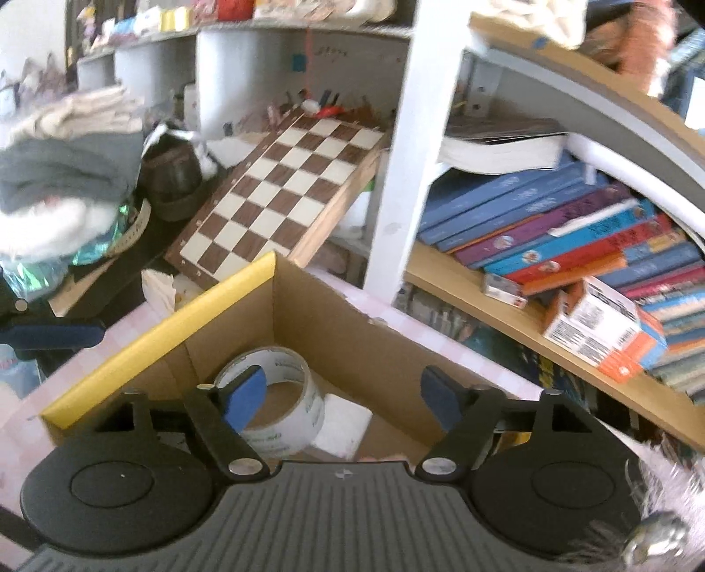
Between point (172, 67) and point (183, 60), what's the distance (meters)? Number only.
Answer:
0.036
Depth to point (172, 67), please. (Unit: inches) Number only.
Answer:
25.8
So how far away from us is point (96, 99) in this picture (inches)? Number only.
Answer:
10.2
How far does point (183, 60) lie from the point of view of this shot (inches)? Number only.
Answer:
26.2
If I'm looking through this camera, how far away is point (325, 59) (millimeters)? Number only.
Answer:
541
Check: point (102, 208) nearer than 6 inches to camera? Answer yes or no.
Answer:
no
